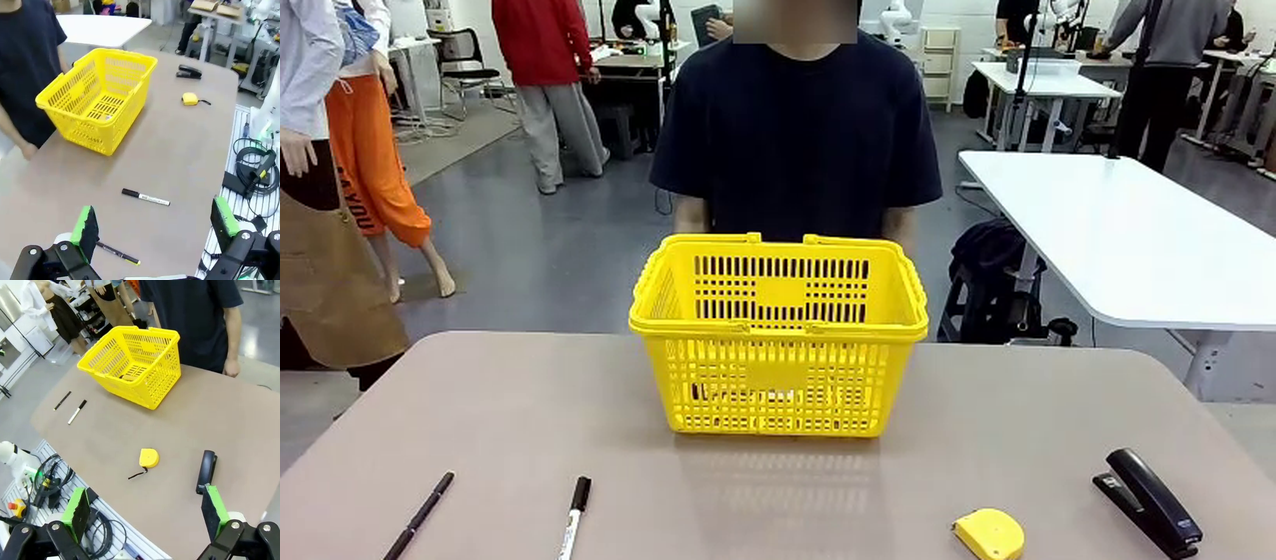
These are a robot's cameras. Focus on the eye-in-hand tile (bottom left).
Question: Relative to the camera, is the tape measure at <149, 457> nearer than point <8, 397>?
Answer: Yes

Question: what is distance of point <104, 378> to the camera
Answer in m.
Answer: 0.730m

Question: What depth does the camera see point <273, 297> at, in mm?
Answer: 2296mm

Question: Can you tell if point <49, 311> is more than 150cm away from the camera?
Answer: Yes

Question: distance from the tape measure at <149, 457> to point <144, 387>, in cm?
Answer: 21.5cm

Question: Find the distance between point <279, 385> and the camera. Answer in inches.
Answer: 63.1in

